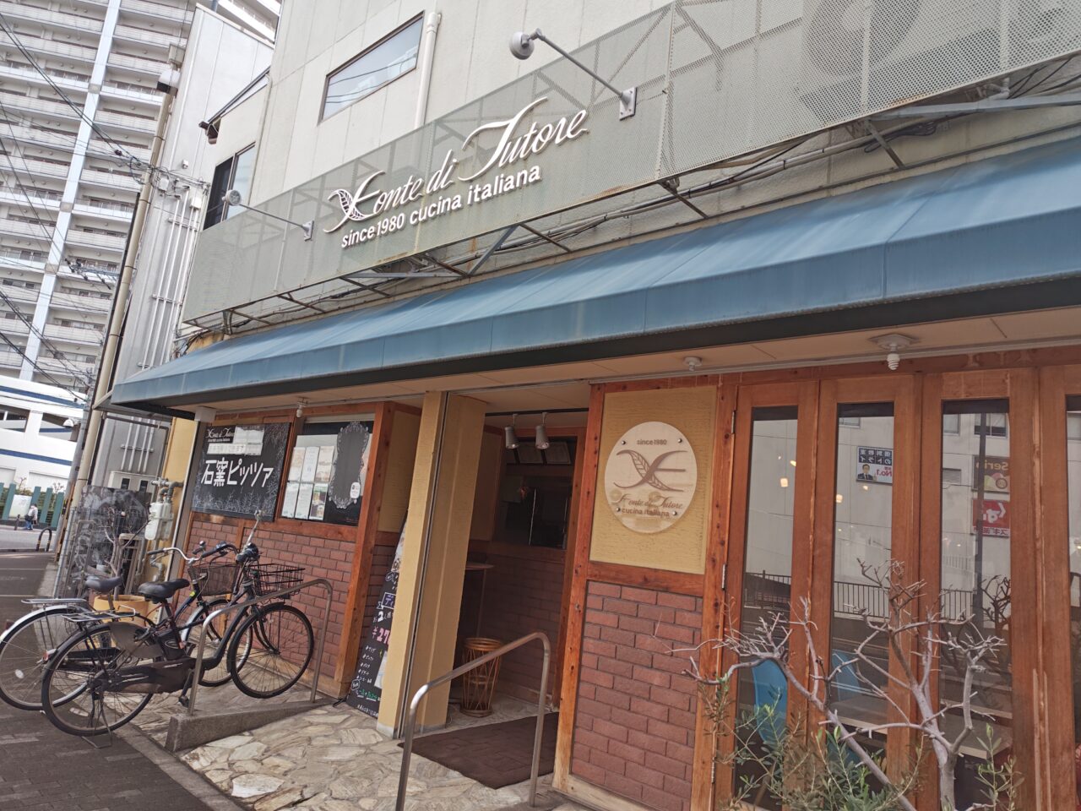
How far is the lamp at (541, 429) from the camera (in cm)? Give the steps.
Edges: (542, 413), (542, 450)
Actual size ≈ 28.8 cm
Size in the image = 450 - 413 = 37 px
Focal length ≈ 720 px
Depth = focal length · actual size / size in the image = 720 · 28.8 / 37 = 560.4 cm
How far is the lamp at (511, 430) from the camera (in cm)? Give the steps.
Edges: (512, 414), (515, 449)
Actual size ≈ 28.0 cm
Size in the image = √((515 - 512)² + (449 - 414)²) = 35 px
Depth = focal length · actual size / size in the image = 720 · 28.0 / 35 = 576.0 cm
